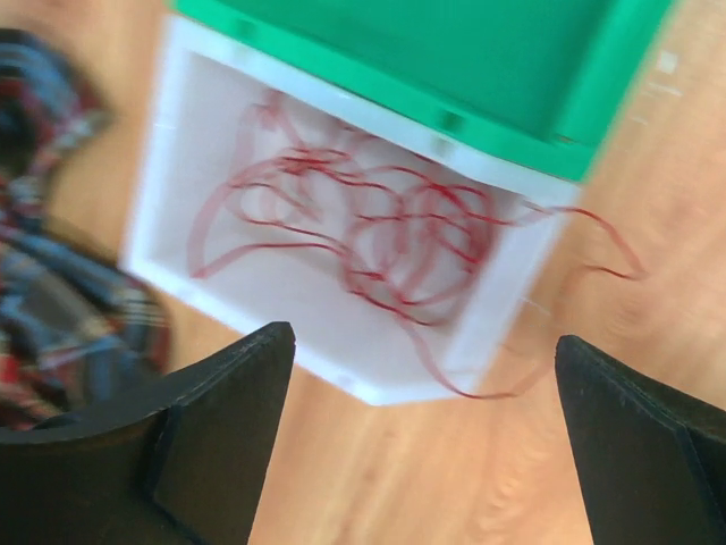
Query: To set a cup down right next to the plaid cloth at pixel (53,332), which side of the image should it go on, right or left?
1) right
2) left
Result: 2)
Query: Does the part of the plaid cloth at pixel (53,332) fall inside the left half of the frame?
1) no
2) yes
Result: 2)
